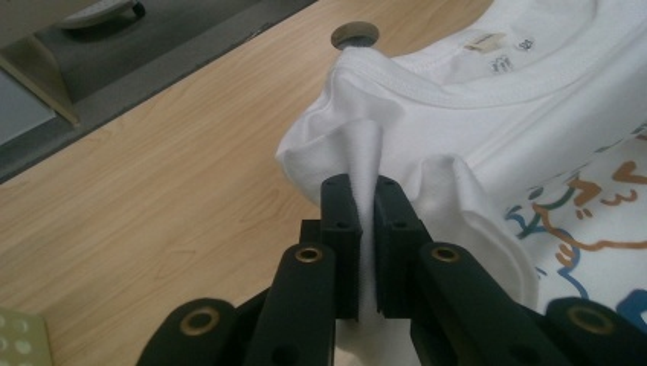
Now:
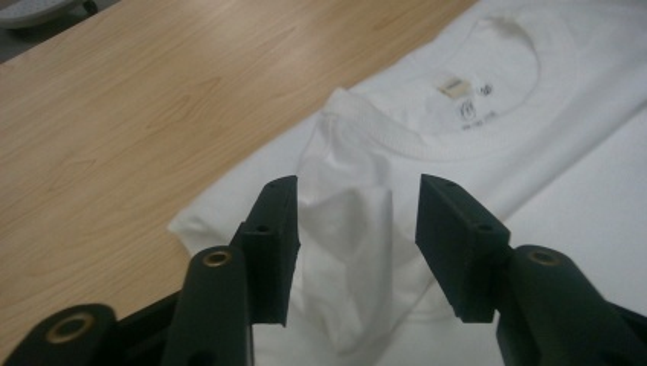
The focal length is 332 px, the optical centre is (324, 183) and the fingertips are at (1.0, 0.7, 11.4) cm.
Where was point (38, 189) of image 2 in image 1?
[146, 276]
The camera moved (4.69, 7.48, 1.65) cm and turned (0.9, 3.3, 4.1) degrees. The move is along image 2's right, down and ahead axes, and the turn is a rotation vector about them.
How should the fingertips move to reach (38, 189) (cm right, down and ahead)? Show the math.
Match in image 1: (146, 276)
Lens distortion: small
With the camera's turn undone = (146, 276) rotated by (-0.9, -3.3, -4.1) degrees = (127, 299)
Shift in y = 299 - 189 = 110 px
Pixels from centre = 299 - 183 = 116 px
Depth = (focal length * move down - pixels from centre * move ahead) / shift = (332 * 7.48 - 116 * 1.65) / 110 = (2483.36 - 191.4) / 110 = 2291.96 / 110 = 20.8 cm
Right of the camera ~ -18.1 cm
Down from the camera ~ 0.4 cm
Offset = (right, down, depth) - fingertips = (-18.1, 0.4, 20.8) - (1.0, 0.7, 11.4) = (-19.1, -0.3, 9.4) cm
Between the fingers? no
